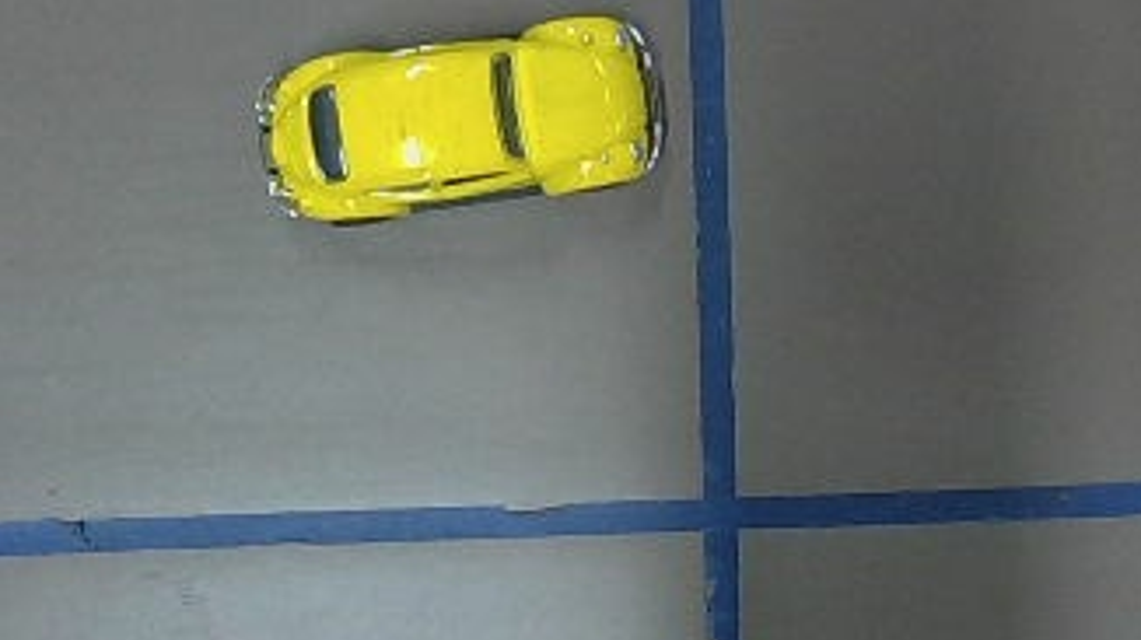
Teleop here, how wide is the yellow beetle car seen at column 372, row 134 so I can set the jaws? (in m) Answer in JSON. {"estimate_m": 0.043}
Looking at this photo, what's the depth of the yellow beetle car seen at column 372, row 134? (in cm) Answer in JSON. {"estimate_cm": 44.3}
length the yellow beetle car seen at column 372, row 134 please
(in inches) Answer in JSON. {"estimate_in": 4.4}
